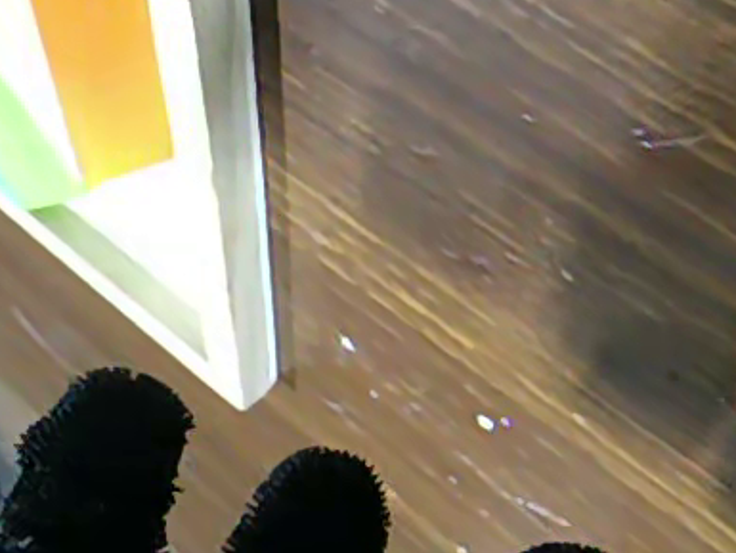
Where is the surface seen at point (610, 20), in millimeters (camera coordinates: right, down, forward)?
(24, -27, 123)

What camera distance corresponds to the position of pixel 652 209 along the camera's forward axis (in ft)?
0.447

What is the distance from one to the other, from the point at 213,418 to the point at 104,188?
0.106 meters

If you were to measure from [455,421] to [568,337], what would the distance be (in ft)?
0.155

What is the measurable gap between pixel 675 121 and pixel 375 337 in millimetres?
91

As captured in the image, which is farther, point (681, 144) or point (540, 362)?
point (540, 362)

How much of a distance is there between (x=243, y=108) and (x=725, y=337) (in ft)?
0.265

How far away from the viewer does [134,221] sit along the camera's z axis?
0.237 m

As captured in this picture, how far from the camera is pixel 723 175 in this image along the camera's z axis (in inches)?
4.97

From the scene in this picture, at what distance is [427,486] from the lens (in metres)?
0.236

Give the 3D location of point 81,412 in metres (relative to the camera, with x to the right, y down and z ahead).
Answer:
(-0.030, 0.014, 0.105)

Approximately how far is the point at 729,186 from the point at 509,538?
0.379 feet

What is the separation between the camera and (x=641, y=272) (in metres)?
0.145

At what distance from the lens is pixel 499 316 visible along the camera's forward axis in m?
0.173

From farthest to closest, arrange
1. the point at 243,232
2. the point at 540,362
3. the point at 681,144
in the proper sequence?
the point at 243,232 → the point at 540,362 → the point at 681,144

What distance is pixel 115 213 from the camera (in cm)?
24.4

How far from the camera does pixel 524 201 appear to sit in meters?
0.151

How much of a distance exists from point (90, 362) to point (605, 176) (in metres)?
0.280

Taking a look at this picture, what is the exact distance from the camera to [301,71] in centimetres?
16.7

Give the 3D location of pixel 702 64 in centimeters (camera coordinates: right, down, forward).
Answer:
(3.2, -2.1, 11.9)

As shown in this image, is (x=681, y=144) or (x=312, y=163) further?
(x=312, y=163)

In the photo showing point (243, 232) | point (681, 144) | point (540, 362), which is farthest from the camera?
point (243, 232)
